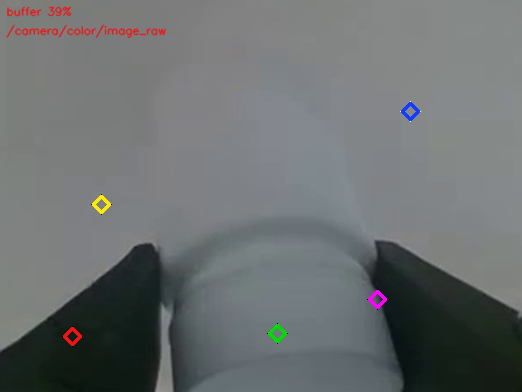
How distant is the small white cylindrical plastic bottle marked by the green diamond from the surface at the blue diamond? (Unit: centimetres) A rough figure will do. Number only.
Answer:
10
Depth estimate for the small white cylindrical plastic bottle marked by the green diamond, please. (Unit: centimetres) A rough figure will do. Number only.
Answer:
8
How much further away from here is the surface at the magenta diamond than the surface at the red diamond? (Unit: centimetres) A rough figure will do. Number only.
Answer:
2
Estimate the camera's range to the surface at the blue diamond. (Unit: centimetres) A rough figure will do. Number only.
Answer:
17
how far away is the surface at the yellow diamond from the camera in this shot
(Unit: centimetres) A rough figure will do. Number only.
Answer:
17
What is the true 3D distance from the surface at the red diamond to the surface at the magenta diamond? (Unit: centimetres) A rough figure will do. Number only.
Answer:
5
